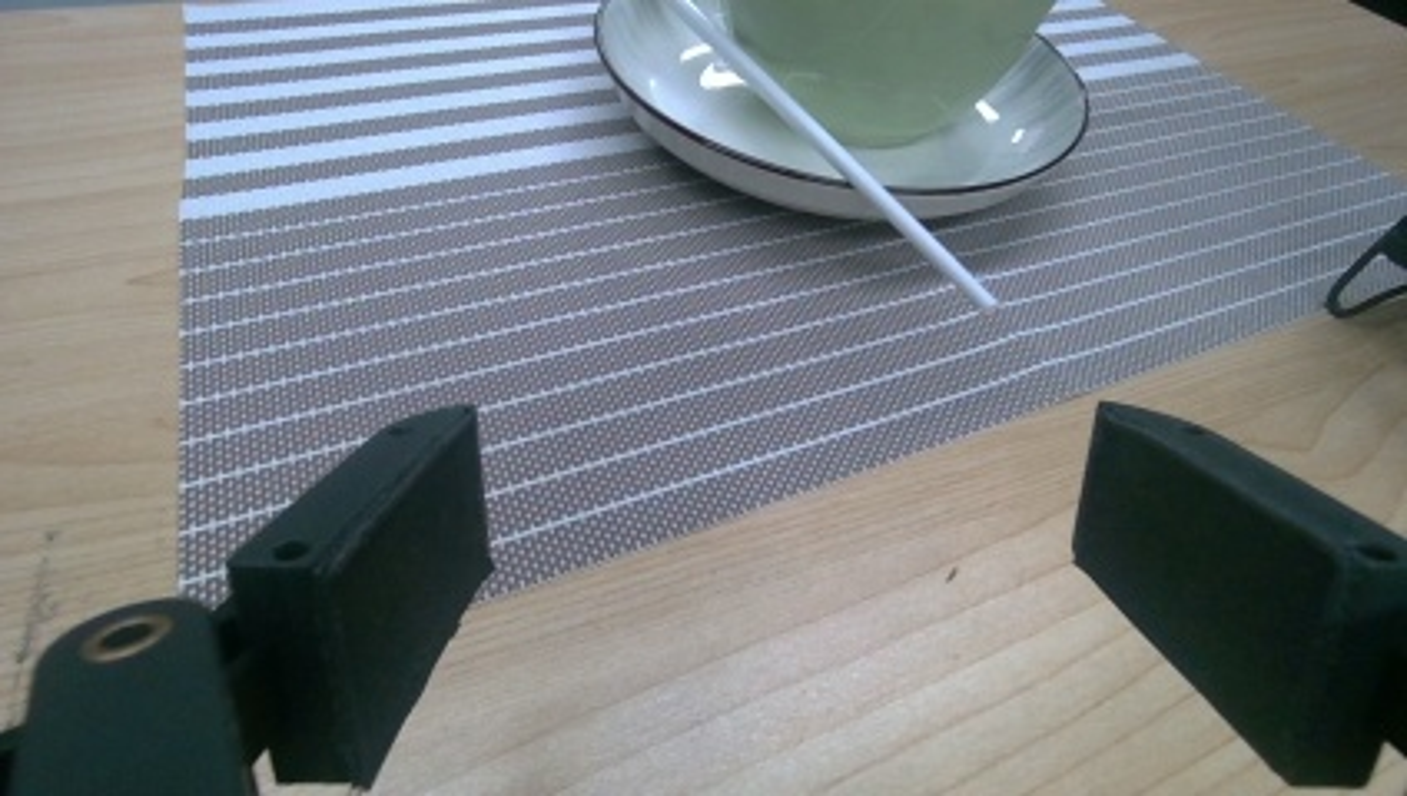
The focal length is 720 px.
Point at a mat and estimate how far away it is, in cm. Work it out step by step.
Pixel: (499, 300)
Edges: (184, 300), (1322, 300)
Size in pixels = 1322 - 184 = 1138 px
Physical size: about 36.2 cm
Depth = focal length * physical size / size in pixels = 720 * 36.2 / 1138 = 22.9 cm
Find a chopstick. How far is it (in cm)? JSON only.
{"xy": [907, 220], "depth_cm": 18.9}
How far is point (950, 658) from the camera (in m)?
0.154
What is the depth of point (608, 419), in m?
0.186
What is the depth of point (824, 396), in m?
0.197
